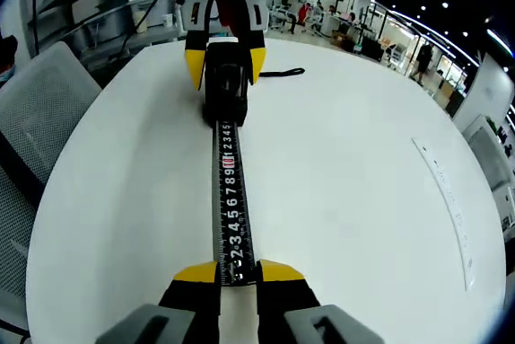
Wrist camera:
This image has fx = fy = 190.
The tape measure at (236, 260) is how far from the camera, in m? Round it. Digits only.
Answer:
0.12
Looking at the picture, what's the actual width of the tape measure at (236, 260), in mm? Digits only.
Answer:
25
